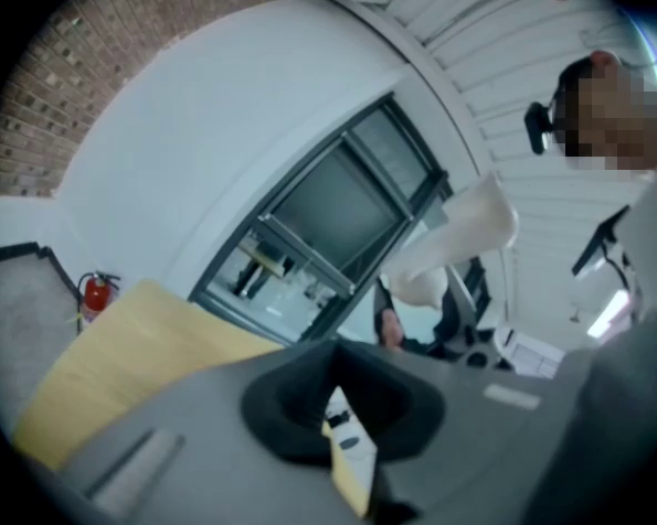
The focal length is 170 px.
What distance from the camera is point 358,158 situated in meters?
1.065

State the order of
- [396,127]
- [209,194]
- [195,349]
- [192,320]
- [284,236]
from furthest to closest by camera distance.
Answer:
[396,127] → [284,236] → [209,194] → [192,320] → [195,349]

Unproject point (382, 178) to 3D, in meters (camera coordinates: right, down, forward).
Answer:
(0.392, -0.621, 1.098)

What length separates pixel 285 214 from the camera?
116.2 cm

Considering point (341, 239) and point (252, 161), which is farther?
point (341, 239)

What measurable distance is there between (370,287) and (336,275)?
0.290m

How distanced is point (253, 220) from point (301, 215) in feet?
1.258

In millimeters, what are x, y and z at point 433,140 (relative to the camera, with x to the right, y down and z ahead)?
(943, -1111, 1132)

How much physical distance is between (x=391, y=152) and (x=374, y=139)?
7.85 inches

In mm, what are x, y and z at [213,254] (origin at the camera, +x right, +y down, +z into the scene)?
(-619, -41, 805)

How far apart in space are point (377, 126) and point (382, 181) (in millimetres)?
618

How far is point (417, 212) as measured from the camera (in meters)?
1.255

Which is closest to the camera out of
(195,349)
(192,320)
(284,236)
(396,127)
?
(195,349)

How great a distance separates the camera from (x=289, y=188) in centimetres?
95.2

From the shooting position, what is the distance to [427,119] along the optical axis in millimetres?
1001

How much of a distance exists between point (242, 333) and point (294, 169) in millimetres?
892

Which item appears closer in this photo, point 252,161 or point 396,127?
point 252,161

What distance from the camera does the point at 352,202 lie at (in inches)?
48.92

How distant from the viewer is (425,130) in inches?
43.22

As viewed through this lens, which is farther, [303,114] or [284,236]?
[284,236]

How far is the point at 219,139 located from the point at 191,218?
1.197 ft

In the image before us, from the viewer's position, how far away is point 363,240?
1.361m

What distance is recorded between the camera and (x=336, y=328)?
120.2 cm
